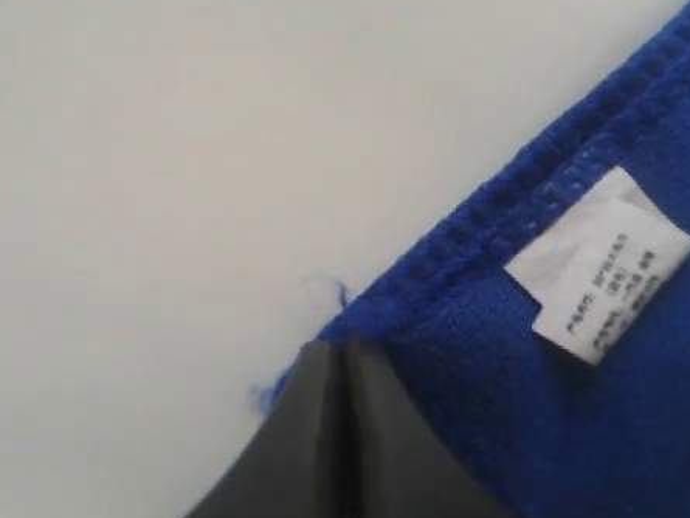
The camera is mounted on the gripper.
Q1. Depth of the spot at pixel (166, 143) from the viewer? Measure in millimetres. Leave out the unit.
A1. 143

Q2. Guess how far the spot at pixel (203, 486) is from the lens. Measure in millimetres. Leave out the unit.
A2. 135

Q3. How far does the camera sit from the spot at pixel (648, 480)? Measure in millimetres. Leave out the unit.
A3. 137

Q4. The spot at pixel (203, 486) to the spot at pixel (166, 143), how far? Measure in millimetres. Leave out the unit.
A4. 62

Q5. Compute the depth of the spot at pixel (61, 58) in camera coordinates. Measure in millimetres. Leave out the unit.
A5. 145

